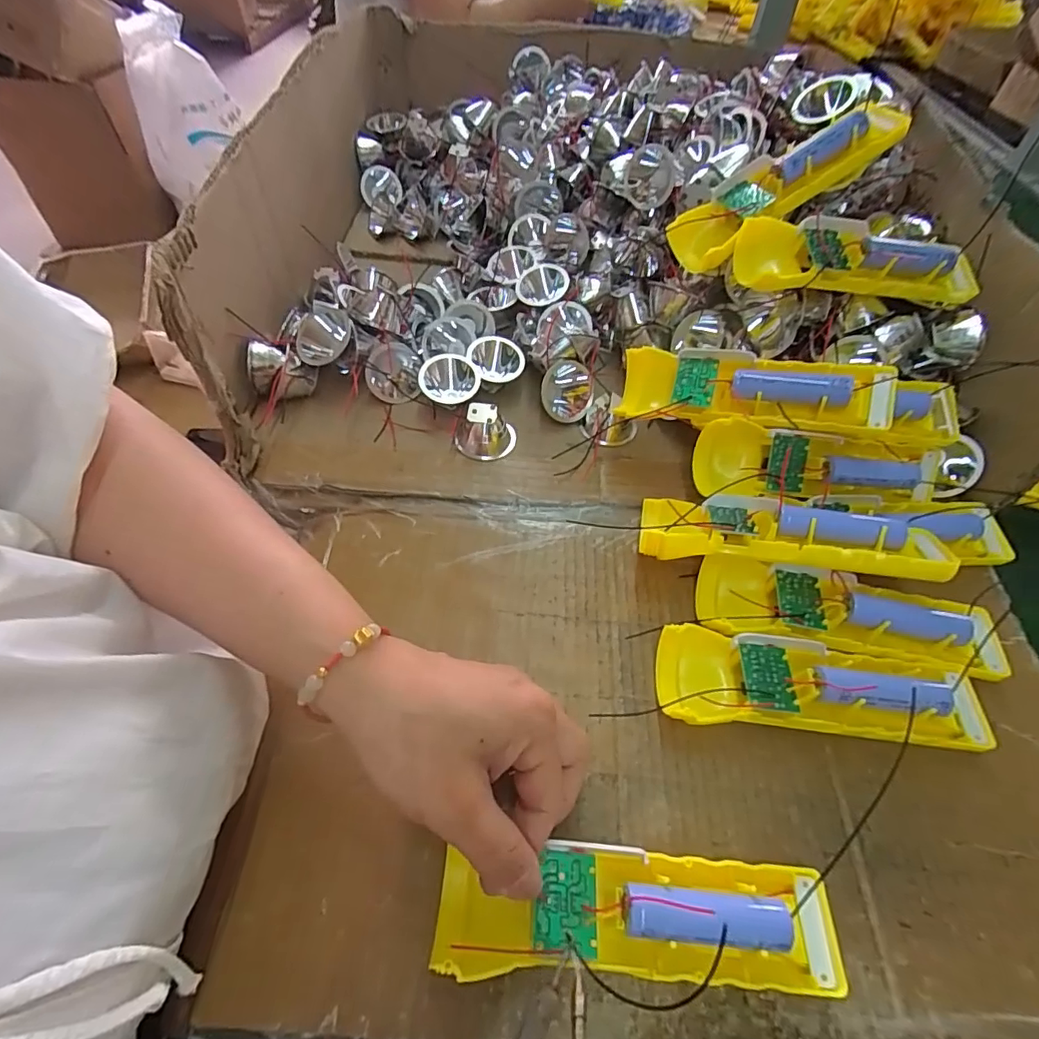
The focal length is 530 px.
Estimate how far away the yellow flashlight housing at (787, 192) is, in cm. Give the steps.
Opposite edges: (673, 256), (898, 107)
Physical span ~ 18.0 cm
Apparent span = sqrt((898 - 673)**2 + (256 - 107)**2) = 270 px
Depth = focal length * physical span / apparent span = 530 * 18.0 / 270 = 35.3 cm
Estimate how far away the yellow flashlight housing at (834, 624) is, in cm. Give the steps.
Opposite edges: (695, 587), (1001, 643)
Physical span ~ 17.2 cm
Apparent span = sqrt((1001 - 695)**2 + (643 - 587)**2) = 311 px
Depth = focal length * physical span / apparent span = 530 * 17.2 / 311 = 29.3 cm
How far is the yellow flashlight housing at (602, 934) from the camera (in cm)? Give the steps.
Opposite edges: (438, 910), (836, 926)
Physical span ~ 16.0 cm
Apparent span = sqrt((836 - 438)**2 + (926 - 910)**2) = 398 px
Depth = focal length * physical span / apparent span = 530 * 16.0 / 398 = 21.3 cm
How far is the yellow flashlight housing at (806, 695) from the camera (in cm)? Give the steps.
Opposite edges: (655, 672), (987, 717)
Physical span ~ 17.0 cm
Apparent span = sqrt((987 - 655)**2 + (717 - 672)**2) = 335 px
Depth = focal length * physical span / apparent span = 530 * 17.0 / 335 = 26.9 cm
